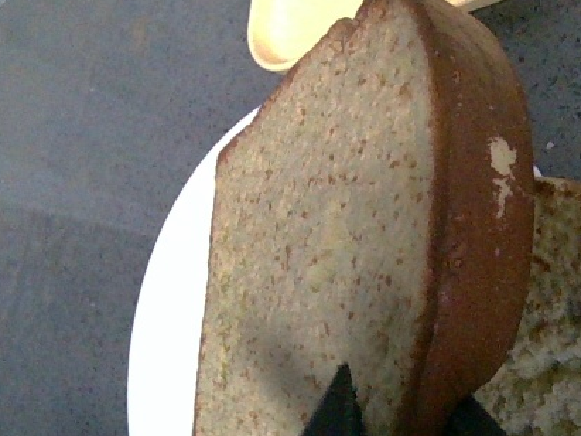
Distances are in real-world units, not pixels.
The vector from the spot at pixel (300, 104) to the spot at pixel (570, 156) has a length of 0.092 metres.
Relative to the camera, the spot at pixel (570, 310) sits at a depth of 0.111 metres.
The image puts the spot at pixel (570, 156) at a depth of 0.172 metres.
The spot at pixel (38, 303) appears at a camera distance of 0.449 metres.
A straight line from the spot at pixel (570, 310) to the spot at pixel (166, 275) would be 0.189 metres long.
